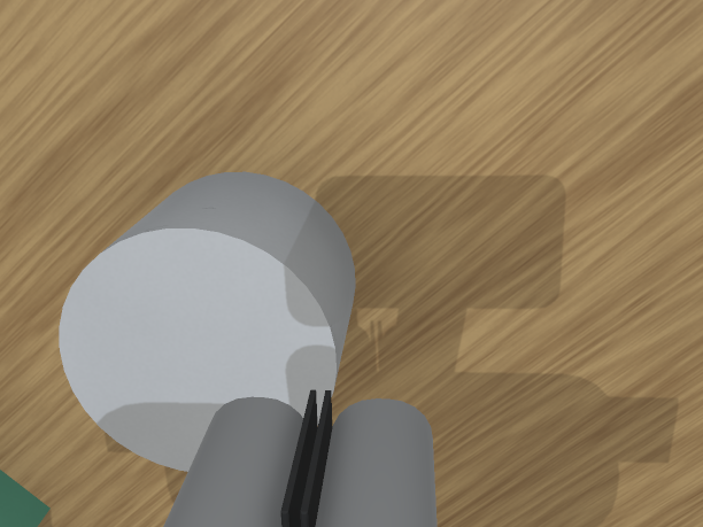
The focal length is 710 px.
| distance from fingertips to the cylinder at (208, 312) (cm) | 4.9 |
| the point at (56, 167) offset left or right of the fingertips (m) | left: 0.069 |
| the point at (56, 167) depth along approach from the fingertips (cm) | 8.2 |
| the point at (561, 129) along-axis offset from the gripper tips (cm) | 8.0 |
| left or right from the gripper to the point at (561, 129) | right |
